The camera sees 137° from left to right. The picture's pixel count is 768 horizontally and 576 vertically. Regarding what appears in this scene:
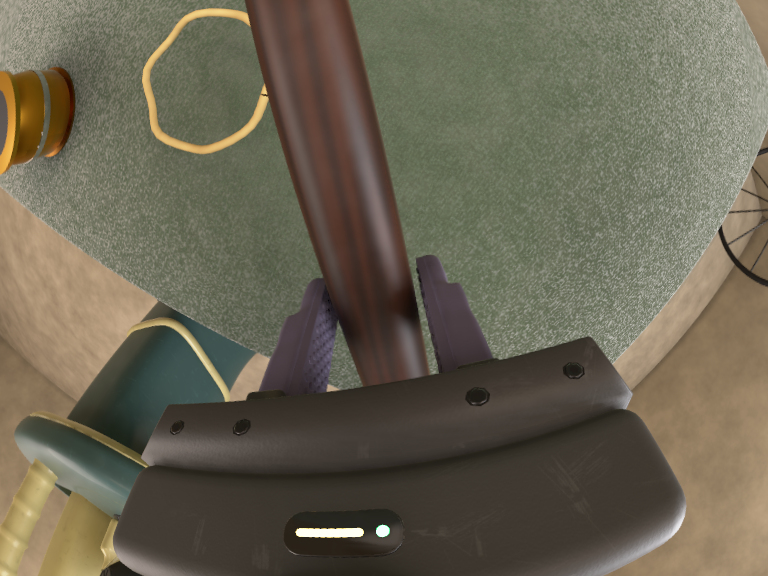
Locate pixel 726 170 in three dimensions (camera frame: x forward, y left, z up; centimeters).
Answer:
(28.9, -57.6, 19.8)

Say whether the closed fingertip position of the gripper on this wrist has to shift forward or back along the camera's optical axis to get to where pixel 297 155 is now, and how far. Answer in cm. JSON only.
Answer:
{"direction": "back", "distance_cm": 6.1}

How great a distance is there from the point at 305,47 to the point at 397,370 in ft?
0.412

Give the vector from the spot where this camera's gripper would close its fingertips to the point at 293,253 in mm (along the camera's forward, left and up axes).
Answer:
(208, 101, 38)

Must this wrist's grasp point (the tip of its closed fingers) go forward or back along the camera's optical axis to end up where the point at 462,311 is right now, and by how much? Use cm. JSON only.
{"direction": "back", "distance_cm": 5.0}

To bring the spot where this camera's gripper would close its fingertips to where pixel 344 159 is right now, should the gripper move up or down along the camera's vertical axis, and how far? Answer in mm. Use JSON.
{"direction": "up", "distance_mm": 38}

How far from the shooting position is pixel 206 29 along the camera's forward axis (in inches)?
8.83

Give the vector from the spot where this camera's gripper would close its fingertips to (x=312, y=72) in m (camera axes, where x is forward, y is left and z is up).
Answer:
(-0.075, 0.017, 0.062)

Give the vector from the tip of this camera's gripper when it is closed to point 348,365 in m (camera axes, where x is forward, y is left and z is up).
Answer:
(0.295, 0.047, -0.112)

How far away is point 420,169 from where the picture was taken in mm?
317

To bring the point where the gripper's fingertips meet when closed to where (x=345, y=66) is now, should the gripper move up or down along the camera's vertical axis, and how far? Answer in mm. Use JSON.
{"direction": "up", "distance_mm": 64}

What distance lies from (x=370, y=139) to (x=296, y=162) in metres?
0.024

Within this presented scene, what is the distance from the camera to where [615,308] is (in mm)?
415

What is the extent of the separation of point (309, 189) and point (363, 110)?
0.099ft

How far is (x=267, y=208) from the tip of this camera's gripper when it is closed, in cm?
23.5

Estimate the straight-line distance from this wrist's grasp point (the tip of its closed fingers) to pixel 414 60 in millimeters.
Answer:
248

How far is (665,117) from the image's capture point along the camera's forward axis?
267mm

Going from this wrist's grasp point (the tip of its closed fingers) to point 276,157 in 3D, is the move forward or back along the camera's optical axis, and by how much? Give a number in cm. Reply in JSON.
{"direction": "forward", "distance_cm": 15.2}

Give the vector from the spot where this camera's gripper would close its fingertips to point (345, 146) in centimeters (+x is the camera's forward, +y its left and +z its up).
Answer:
(-6.3, 0.8, 4.1)

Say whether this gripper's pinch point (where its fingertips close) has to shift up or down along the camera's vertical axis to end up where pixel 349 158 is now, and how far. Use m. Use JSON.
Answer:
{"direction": "up", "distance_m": 0.038}
